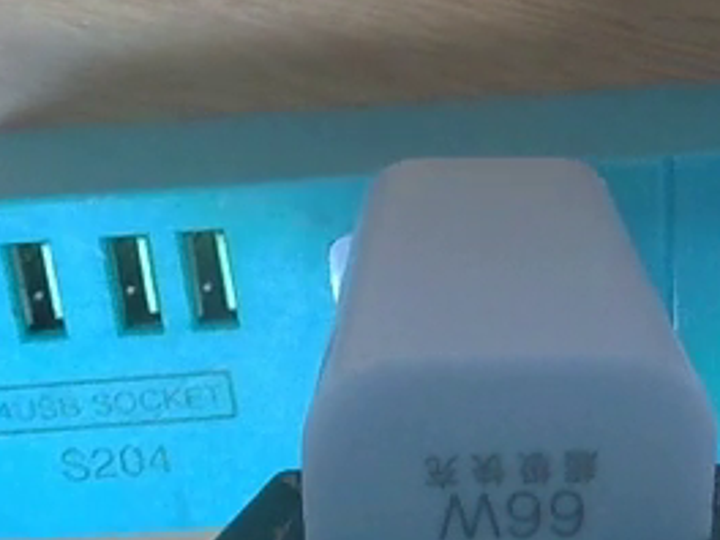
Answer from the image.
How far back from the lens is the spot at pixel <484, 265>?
about 8.9cm
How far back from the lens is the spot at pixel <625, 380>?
about 7.2cm
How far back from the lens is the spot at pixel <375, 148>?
about 13.8cm
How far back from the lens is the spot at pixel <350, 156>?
about 13.6cm
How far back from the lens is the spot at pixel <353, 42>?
about 15.2cm
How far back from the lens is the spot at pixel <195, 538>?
about 18.9cm
